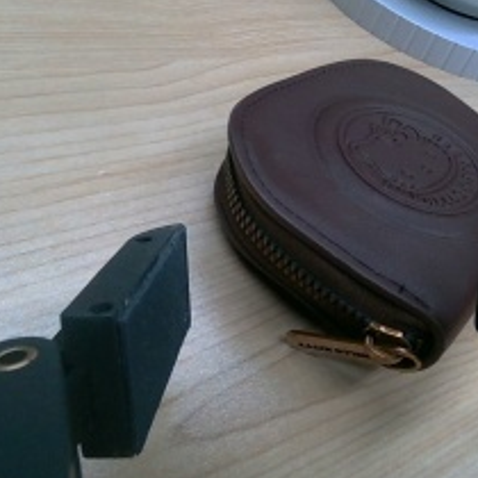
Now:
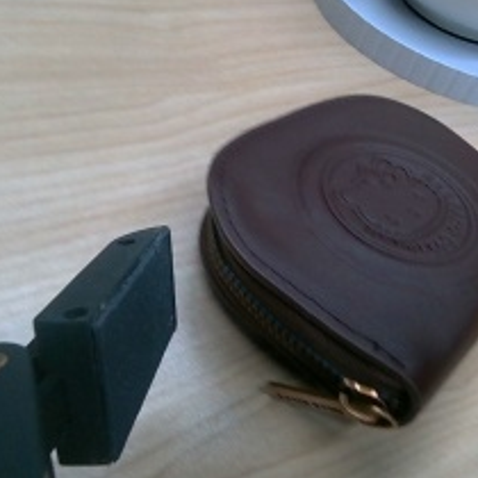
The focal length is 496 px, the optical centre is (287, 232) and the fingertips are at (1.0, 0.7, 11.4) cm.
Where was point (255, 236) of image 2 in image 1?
[278, 185]
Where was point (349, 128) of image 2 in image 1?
[359, 90]
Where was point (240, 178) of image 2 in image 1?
[259, 131]
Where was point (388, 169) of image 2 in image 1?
[399, 128]
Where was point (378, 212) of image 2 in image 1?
[393, 167]
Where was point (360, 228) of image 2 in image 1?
[378, 181]
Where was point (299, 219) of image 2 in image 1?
[319, 171]
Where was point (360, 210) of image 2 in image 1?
[376, 165]
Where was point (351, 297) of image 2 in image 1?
[374, 243]
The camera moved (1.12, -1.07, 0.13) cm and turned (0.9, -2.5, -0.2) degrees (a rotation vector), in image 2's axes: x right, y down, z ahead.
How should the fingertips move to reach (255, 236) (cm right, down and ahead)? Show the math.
Same point in image 1: (278, 185)
Lens distortion: small
With the camera's turn undone = (278, 185) rotated by (-0.9, 2.5, 0.2) degrees = (300, 193)
Shift in x = 300 − 255 = 45 px
Pixels from centre = 300 − 287 = 13 px
Depth = (focal length × move right − pixels from centre × move ahead) / shift = (496 × 1.12 − 13 × 0.13) / 45 = (555.52 − 1.69) / 45 = 553.83 / 45 = 12.3 cm
Right of the camera = (x − centre x) × depth / focal length = (255 − 287) × 12.3 / 496 = -0.8 cm
Down from the camera = (y − centre y) × depth / focal length = (236 − 232) × 12.3 / 496 = 0.1 cm
Offset = (right, down, depth) − fingertips = (-0.8, 0.1, 12.3) − (1.0, 0.7, 11.4) = (-1.8, -0.6, 0.9) cm
Is that point where the fingertips would close? maybe
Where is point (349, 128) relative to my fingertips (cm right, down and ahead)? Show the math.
Same point in image 1: (359, 90)
Lens distortion: small
With the camera's turn undone = (359, 90) rotated by (-0.9, 2.5, 0.2) degrees = (381, 98)
Shift in x = 381 − 349 = 32 px
Pixels from centre = 381 − 287 = 94 px
Depth = (focal length × move right − pixels from centre × move ahead) / shift = (496 × 1.12 − 94 × 0.13) / 32 = (555.52 − 12.22) / 32 = 543.3 / 32 = 17.0 cm
Right of the camera = (x − centre x) × depth / focal length = (349 − 287) × 17.0 / 496 = 2.1 cm
Down from the camera = (y − centre y) × depth / focal length = (128 − 232) × 17.0 / 496 = -3.6 cm
Offset = (right, down, depth) − fingertips = (2.1, -3.6, 17.0) − (1.0, 0.7, 11.4) = (1.1, -4.3, 5.6) cm
Is that point where the fingertips would close? no
